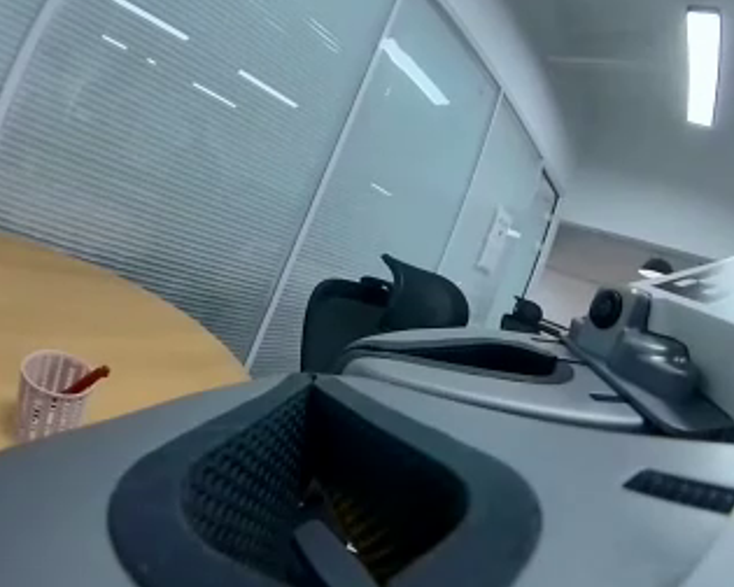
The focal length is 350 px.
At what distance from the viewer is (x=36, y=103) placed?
0.613 meters

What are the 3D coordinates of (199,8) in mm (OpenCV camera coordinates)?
(-517, -883, 785)

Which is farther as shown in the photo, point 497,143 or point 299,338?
point 497,143

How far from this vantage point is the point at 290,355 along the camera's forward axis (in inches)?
66.66

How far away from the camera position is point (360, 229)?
1673 millimetres

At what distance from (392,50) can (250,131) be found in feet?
2.701

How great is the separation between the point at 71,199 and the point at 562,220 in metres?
4.435

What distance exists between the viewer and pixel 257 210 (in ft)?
4.130

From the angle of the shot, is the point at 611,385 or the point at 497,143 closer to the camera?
the point at 611,385

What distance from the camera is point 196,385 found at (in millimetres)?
651

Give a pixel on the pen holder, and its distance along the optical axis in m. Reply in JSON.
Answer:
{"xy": [52, 397], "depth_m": 0.303}

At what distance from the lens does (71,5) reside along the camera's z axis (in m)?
0.543

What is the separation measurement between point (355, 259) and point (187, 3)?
4.296 feet

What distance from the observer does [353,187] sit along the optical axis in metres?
1.540

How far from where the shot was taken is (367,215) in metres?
1.671

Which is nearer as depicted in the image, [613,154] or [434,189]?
[434,189]

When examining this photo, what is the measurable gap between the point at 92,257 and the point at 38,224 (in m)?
0.196

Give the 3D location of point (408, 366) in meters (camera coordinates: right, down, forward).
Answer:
(0.015, 0.027, 0.132)
